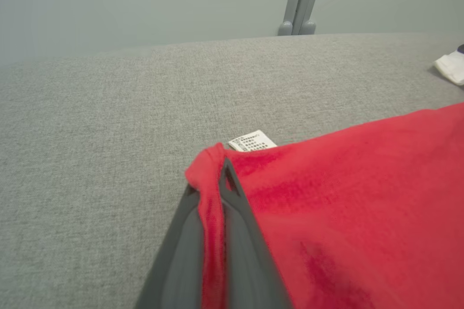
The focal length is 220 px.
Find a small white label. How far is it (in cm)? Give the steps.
Position in the image: (253, 141)
Edge pixels: (229, 146), (269, 138)
Size in the image = √((269 - 229)² + (146 - 138)²) = 41 px
Physical size ≈ 2.9 cm
Depth = focal length · physical size / size in the image = 220 · 2.9 / 41 = 15.6 cm
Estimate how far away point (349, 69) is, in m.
0.203
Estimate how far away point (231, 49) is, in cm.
23.7
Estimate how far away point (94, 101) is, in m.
0.182
